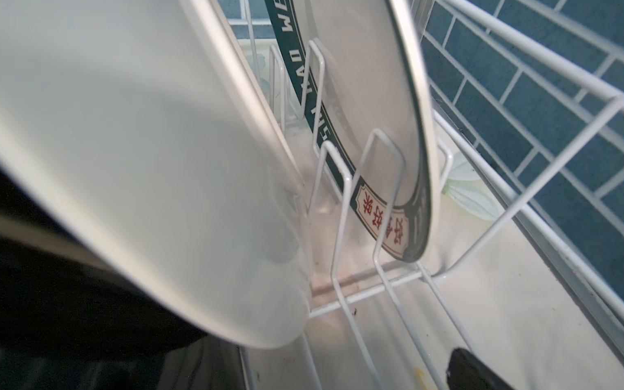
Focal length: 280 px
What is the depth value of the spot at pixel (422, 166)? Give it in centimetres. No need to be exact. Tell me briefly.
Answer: Depth: 7cm.
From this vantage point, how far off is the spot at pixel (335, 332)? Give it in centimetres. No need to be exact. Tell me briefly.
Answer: I'd estimate 15cm.
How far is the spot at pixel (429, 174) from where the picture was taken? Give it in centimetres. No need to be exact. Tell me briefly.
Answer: About 7cm from the camera.
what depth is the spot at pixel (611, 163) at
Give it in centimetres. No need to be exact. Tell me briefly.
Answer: 22cm, roughly.
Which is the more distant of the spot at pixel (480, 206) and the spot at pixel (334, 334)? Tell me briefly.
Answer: The spot at pixel (480, 206) is more distant.
